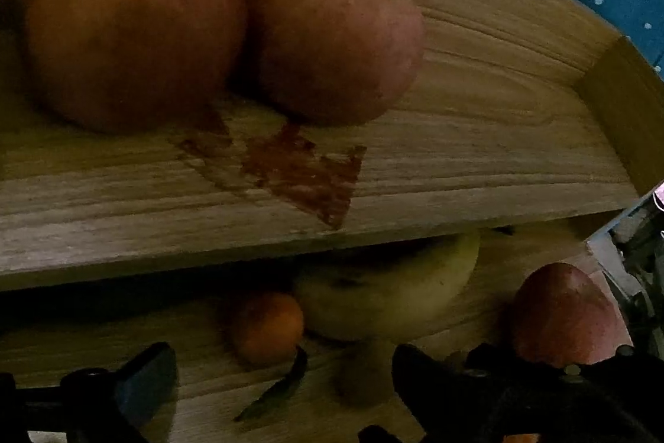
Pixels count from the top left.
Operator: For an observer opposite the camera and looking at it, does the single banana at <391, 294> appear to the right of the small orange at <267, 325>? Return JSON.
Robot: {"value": "no"}
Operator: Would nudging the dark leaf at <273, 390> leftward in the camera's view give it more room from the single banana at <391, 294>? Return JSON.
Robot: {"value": "yes"}
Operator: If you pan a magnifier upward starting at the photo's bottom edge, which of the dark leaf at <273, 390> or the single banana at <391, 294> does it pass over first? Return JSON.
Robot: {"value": "the dark leaf"}
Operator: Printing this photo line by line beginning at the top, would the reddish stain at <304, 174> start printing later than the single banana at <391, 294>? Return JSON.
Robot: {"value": "no"}
